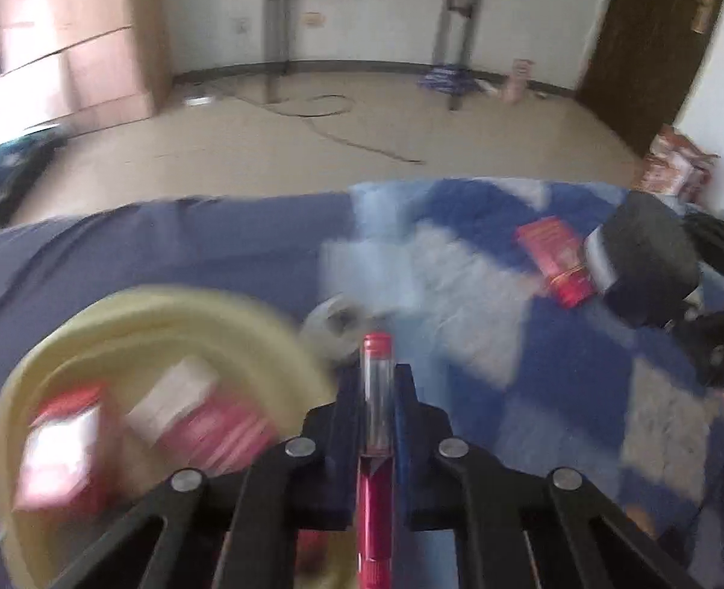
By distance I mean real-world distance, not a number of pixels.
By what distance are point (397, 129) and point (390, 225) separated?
124.6cm

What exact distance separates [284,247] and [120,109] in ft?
5.263

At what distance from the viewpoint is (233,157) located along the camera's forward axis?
121.5 centimetres

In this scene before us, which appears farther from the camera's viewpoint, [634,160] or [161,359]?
[634,160]

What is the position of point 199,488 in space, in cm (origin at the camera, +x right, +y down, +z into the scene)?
(-3.5, 4.1, 6.6)

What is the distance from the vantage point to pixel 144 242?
0.303m

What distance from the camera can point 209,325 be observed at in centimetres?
24.3

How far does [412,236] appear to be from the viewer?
1.066 feet

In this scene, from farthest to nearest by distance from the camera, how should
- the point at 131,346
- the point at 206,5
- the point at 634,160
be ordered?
the point at 634,160, the point at 206,5, the point at 131,346

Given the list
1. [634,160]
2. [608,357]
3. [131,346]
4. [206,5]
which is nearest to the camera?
[131,346]

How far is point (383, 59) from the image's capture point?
1730 millimetres

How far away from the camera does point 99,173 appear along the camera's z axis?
1.124 meters

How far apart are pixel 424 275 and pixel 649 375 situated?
0.240 metres

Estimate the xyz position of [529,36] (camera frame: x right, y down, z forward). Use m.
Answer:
(0.972, -1.487, 1.602)

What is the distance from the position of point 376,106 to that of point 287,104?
1.312 ft

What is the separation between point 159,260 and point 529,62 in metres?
2.069

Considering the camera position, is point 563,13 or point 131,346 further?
point 563,13

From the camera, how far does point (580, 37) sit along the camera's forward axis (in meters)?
1.566

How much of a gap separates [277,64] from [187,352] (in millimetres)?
1904

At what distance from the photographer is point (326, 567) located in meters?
0.165

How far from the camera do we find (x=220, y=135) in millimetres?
1292

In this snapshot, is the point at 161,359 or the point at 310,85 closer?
the point at 161,359

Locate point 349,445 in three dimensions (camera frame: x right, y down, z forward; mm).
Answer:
(-3, 37, 86)
